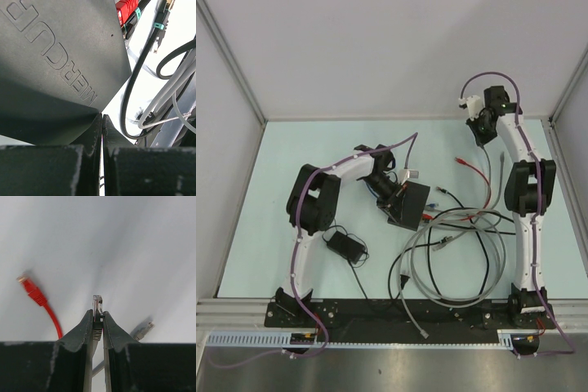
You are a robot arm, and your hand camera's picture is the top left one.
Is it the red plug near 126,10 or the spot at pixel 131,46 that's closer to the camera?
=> red plug near 126,10
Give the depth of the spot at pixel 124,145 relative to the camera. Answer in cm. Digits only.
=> 7.9
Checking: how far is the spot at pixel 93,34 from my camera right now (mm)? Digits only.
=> 99
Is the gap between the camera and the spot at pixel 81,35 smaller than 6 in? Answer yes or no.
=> yes
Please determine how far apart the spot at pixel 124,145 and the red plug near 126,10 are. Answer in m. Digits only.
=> 0.102
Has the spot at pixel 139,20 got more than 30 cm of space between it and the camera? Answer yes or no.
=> no
